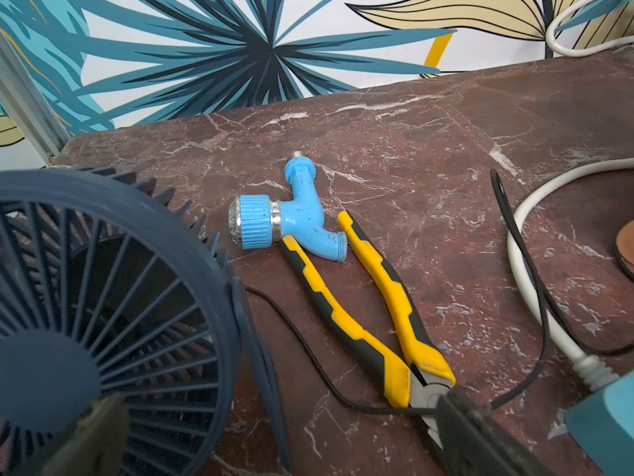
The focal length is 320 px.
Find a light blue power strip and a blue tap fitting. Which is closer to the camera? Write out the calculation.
Light blue power strip: at (608, 421), depth ≈ 13.3 cm
Blue tap fitting: at (263, 219), depth ≈ 22.8 cm
Depths: 13.3 < 22.8
Answer: light blue power strip
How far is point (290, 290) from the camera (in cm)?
22.3
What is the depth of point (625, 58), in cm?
35.8
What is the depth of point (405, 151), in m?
0.31
